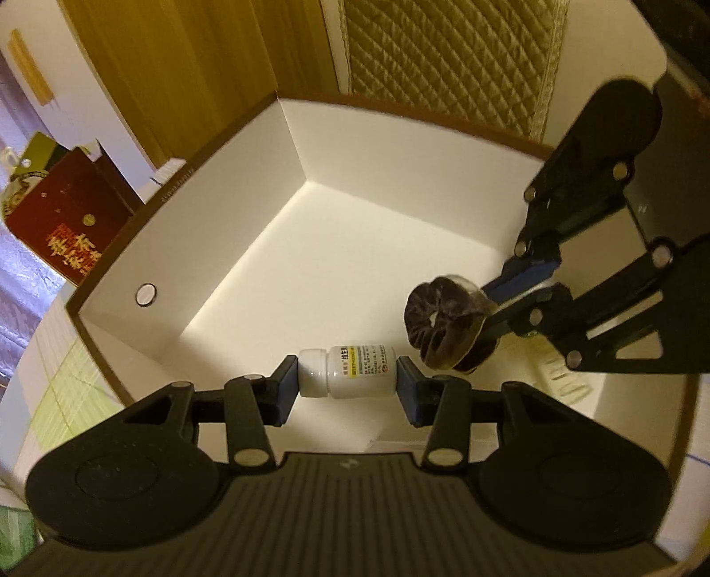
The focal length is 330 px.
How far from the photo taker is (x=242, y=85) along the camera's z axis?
492mm

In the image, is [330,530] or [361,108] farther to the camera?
[361,108]

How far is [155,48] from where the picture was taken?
0.319 m

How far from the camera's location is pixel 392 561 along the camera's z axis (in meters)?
0.033

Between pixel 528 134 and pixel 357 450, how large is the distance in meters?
0.573

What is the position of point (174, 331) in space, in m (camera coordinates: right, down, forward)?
(-0.154, 0.043, 0.261)

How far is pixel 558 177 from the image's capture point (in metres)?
0.122

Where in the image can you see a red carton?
[66,218]

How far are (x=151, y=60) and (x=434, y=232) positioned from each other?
44.7cm

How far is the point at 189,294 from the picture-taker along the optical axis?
262mm

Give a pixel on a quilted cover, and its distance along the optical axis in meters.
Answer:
[448, 58], 0.472 meters

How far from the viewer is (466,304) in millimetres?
159

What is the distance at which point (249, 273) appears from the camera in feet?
0.959

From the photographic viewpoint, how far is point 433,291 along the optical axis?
178 mm

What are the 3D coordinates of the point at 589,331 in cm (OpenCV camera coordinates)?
(9.1, 1.9, 10.1)

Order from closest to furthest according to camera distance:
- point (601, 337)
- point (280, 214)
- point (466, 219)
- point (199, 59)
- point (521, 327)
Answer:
point (601, 337) → point (521, 327) → point (466, 219) → point (280, 214) → point (199, 59)

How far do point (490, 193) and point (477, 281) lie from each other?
7.3cm

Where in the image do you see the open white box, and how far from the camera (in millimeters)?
[284, 147], 289 millimeters

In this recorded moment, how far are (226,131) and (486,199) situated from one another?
207mm

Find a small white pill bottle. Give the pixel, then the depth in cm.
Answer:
(346, 372), 14.6 cm

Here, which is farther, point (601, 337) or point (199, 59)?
point (199, 59)
